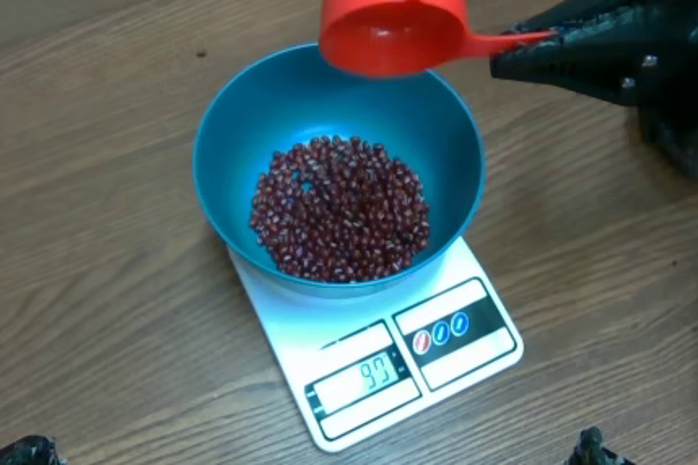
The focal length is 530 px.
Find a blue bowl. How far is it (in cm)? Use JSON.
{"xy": [292, 99], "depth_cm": 35.5}
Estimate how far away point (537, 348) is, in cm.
36.2
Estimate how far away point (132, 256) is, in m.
0.391
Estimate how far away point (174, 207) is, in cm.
40.7
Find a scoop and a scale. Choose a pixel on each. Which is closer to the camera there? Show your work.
Scoop: pixel (392, 28), depth ≈ 23.0 cm
Scale: pixel (383, 352), depth ≈ 34.3 cm
Compare the depths: 23.0 < 34.3
Answer: scoop
